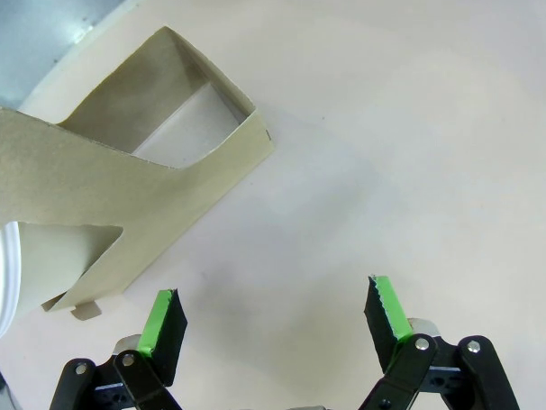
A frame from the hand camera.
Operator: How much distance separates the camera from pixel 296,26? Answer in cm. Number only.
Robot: 25.2
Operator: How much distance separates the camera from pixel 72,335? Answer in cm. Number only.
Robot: 25.9
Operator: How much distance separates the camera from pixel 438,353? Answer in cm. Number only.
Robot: 8.8
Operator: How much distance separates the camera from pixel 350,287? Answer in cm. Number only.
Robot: 23.1
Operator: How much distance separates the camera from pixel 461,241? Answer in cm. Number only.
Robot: 22.2
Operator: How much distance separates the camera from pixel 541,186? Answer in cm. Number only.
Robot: 21.4
